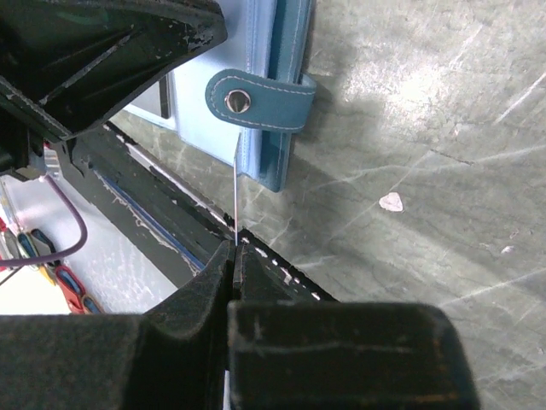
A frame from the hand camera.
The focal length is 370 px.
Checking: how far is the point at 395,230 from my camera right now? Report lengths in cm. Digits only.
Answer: 16.1
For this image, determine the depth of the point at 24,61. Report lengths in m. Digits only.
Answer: 0.126
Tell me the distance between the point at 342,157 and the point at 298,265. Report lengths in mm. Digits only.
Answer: 77
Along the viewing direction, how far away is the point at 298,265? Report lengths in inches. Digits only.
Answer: 8.4
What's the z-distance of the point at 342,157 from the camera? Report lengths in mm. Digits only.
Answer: 163
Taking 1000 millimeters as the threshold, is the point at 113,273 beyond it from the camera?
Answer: no
